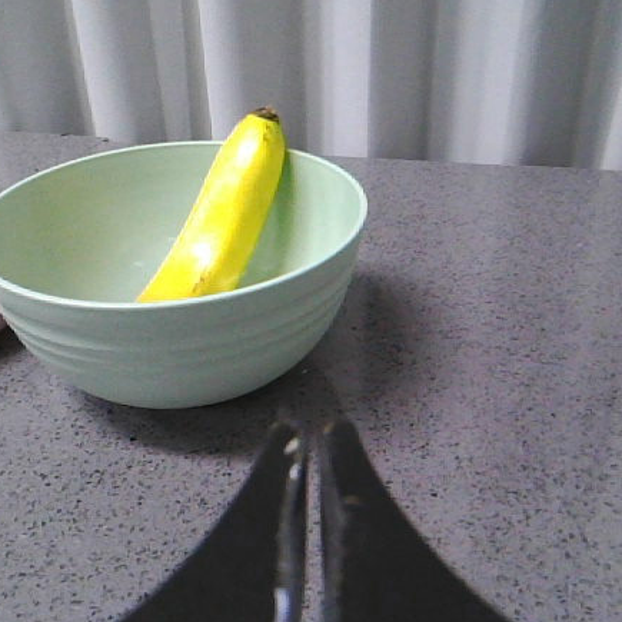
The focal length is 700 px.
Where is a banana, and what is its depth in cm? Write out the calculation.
Pixel: (210, 252)
Edge pixels: (196, 200), (259, 234)
Apparent size = √((259 − 196)² + (234 − 200)²) = 72 px
Real size ≈ 4.1 cm
Depth = focal length × real size ÷ apparent size = 700 × 4.1 ÷ 72 = 39.9 cm
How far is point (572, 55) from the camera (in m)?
0.614
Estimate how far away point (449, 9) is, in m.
0.621
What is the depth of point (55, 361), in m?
0.305
